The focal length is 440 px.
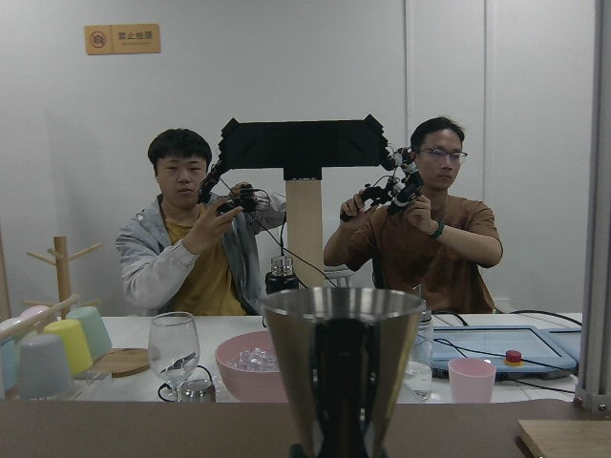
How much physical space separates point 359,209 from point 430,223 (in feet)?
0.79

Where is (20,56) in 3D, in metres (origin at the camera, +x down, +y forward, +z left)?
(-0.957, 2.415, 1.562)

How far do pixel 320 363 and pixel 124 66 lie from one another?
2680mm

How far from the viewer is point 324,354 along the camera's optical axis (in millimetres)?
118

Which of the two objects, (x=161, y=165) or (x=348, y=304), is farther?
(x=161, y=165)

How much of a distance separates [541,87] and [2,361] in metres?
2.67

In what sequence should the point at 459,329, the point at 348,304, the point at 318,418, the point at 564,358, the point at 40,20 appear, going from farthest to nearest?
the point at 40,20 > the point at 459,329 > the point at 564,358 > the point at 348,304 > the point at 318,418

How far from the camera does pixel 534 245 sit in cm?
252.1

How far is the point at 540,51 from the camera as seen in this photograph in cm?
240.2

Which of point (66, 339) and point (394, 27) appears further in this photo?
point (394, 27)

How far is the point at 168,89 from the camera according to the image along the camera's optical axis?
243.8 centimetres

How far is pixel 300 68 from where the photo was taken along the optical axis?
2431mm

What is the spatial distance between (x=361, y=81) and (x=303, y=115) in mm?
369

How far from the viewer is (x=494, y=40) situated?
7.878ft

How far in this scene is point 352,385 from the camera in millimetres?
116

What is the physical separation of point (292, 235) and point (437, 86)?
5.488 ft

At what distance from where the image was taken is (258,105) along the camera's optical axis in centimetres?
245.1

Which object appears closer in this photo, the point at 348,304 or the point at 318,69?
the point at 348,304

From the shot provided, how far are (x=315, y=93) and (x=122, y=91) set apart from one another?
1.06 meters

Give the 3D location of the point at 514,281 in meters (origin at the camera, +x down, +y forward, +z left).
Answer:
(0.289, 2.542, -1.192)

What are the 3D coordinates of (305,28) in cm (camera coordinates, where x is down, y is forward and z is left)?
(-110.5, 241.0, 0.5)

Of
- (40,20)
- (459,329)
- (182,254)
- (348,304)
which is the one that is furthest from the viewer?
(40,20)

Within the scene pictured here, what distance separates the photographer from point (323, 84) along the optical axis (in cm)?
244.1
